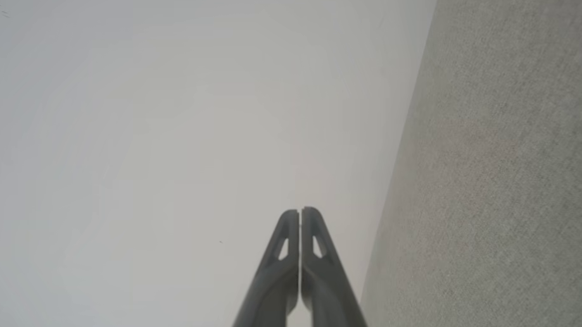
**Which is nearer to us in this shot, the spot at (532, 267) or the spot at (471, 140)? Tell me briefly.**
The spot at (532, 267) is closer to the camera.

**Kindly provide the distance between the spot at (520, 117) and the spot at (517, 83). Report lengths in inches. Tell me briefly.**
0.9 in

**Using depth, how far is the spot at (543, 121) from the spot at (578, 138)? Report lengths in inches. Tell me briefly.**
Straight line: 1.0 in.

